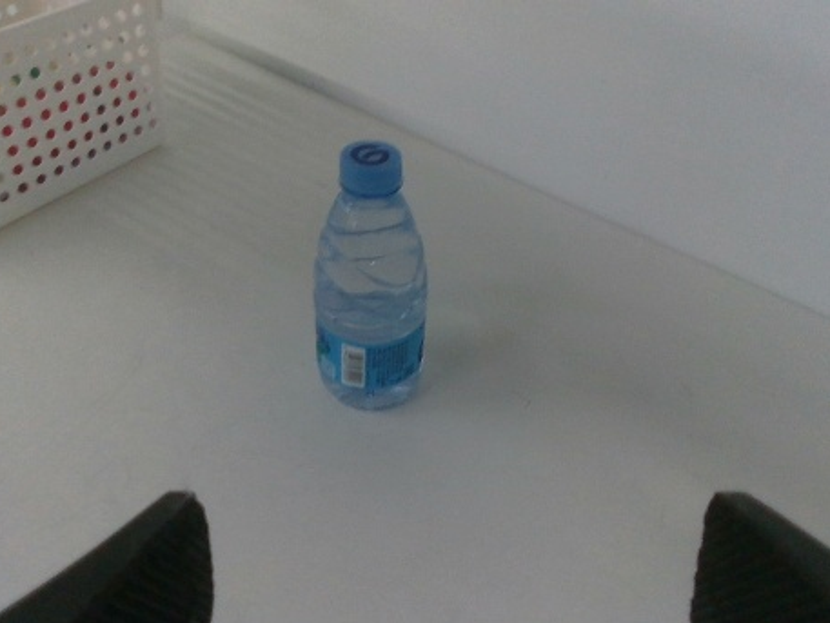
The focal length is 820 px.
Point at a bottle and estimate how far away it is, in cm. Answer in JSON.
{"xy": [369, 262], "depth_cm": 42.4}
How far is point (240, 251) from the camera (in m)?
0.606
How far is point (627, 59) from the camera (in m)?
0.588
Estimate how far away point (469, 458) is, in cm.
47.4
